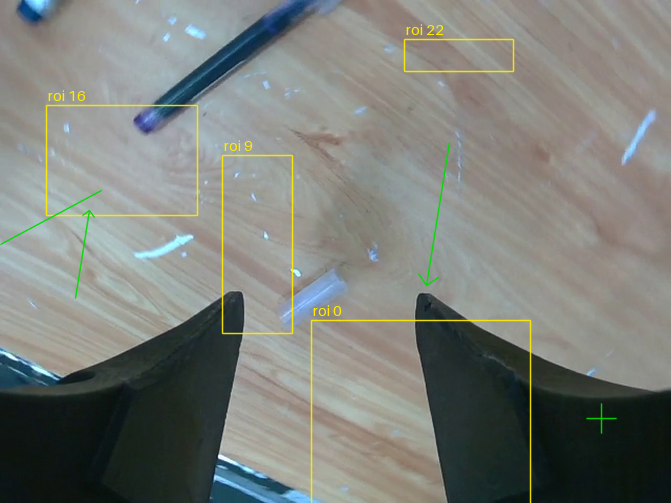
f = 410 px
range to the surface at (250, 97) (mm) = 193
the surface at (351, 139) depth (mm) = 200
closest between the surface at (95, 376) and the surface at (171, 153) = surface at (95, 376)
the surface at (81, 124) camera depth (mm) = 195
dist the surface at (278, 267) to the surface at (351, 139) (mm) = 78
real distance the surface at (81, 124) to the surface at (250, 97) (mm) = 83
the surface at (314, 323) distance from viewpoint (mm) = 234
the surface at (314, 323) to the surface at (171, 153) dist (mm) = 118
